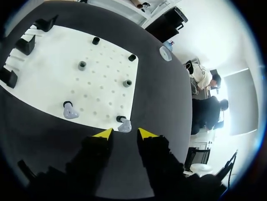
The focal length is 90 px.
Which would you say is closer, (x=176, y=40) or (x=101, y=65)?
(x=101, y=65)

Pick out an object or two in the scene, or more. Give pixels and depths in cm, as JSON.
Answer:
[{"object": "lavender earbud", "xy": [124, 124], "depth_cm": 10.7}]

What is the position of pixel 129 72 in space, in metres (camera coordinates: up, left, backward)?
(0.048, -0.002, -0.166)

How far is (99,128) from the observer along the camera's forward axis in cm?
12.2

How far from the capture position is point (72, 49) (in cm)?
11.1

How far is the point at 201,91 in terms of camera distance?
1.35 m

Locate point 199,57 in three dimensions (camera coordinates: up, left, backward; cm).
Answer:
(98.3, -174.2, -147.1)

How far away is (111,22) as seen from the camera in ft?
0.58

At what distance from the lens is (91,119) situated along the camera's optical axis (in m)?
0.12

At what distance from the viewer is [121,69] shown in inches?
6.18

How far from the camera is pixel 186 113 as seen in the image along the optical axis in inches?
12.07

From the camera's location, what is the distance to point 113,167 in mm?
119

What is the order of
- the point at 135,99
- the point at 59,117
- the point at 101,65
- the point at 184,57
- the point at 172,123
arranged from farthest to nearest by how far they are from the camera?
the point at 184,57, the point at 172,123, the point at 135,99, the point at 101,65, the point at 59,117

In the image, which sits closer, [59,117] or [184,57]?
[59,117]

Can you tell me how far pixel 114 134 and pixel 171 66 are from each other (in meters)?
0.30

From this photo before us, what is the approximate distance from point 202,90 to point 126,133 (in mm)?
1941

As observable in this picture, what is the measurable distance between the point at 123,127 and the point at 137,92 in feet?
0.28

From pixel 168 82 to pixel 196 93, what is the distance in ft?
5.21
